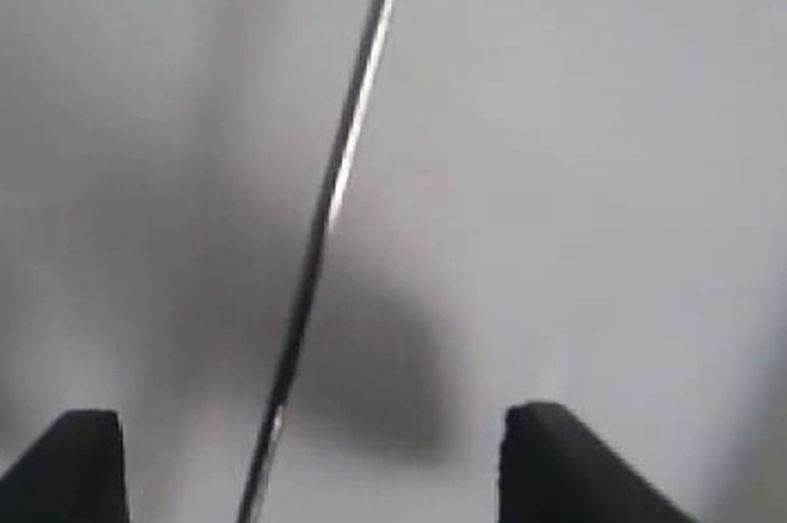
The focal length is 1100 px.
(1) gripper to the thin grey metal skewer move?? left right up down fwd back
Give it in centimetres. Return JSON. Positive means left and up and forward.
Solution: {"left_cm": 0.8, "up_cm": -0.9, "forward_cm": 0.8}
